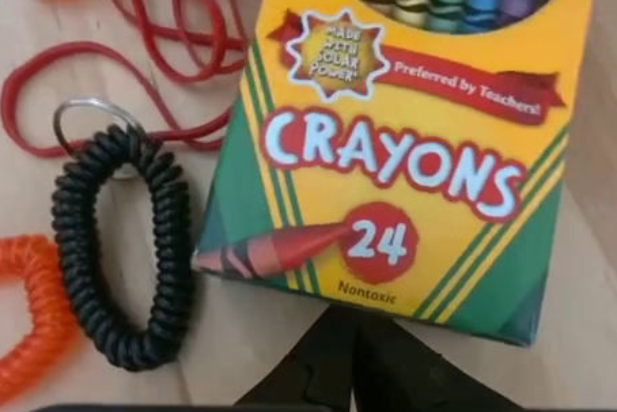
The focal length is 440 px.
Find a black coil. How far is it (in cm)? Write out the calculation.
Pixel: (136, 348)
Opposite edges: (114, 125), (132, 371)
Size in the image = √((132 - 114)² + (371 - 125)²) = 247 px
Real size ≈ 6.2 cm
Distance = focal length · real size / size in the image = 440 · 6.2 / 247 = 11.0 cm
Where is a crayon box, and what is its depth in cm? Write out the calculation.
Pixel: (383, 199)
Opposite edges: (235, 102), (561, 171)
Size in the image = √((561 - 235)² + (171 - 102)²) = 333 px
Real size ≈ 6.8 cm
Distance = focal length · real size / size in the image = 440 · 6.8 / 333 = 9.0 cm
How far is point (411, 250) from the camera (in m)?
0.09
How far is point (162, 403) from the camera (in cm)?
11.2
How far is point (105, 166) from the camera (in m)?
0.11
